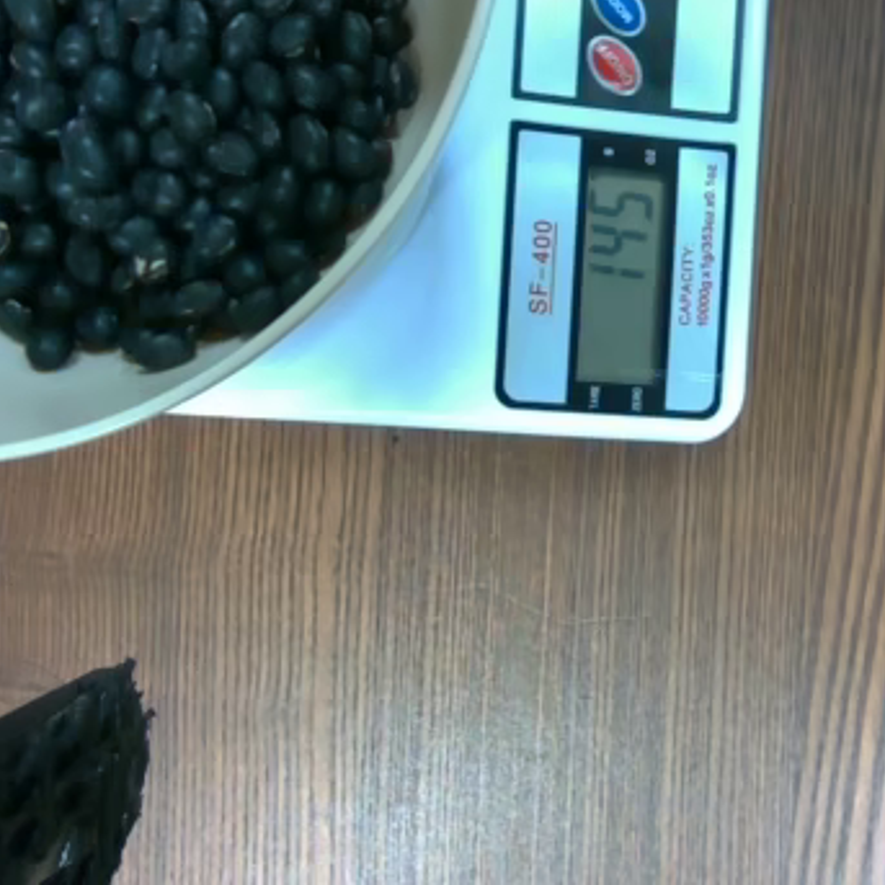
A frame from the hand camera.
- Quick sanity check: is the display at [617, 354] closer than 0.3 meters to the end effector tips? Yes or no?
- Yes
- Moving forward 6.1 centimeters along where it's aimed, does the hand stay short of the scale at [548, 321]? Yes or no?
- Yes
